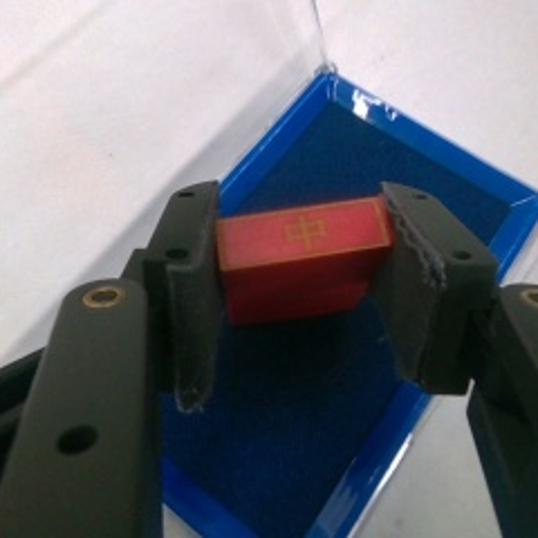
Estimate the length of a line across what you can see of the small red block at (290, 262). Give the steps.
Real size ~ 3.5 cm
Opposite edges: (222, 273), (391, 248)
Apparent size = sqrt((391 - 222)**2 + (273 - 248)**2) = 171 px
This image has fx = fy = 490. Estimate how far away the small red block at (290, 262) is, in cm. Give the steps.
Depth = focal length * real size / apparent size = 490 * 3.5 / 171 = 10.0 cm
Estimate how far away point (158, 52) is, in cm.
18.7
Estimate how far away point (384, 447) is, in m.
0.120
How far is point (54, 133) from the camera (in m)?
0.173
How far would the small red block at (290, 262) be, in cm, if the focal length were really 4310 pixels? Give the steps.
Depth = focal length * real size / apparent size = 4310 * 3.5 / 171 = 88.2 cm
